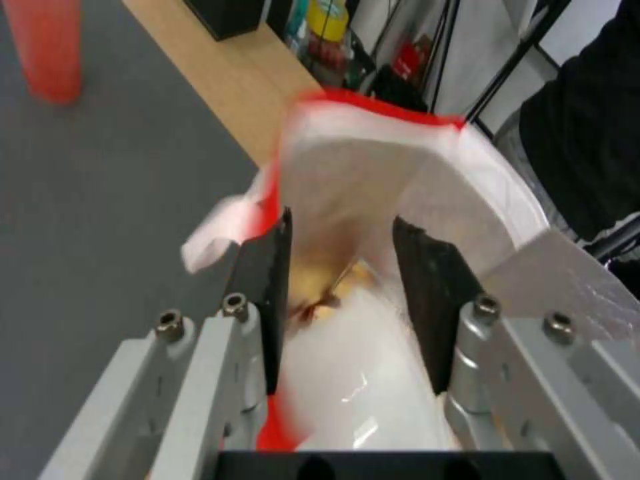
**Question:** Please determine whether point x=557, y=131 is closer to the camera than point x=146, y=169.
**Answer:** no

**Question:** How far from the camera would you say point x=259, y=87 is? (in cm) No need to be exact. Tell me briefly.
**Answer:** That's 63 cm.

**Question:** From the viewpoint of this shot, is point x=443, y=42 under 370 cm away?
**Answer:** yes

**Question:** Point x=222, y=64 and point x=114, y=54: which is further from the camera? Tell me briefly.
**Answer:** point x=222, y=64

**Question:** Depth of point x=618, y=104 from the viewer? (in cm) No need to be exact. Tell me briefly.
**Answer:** Point x=618, y=104 sits about 60 cm away.

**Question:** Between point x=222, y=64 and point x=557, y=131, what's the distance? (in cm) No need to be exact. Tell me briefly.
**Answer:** Close to 71 cm.

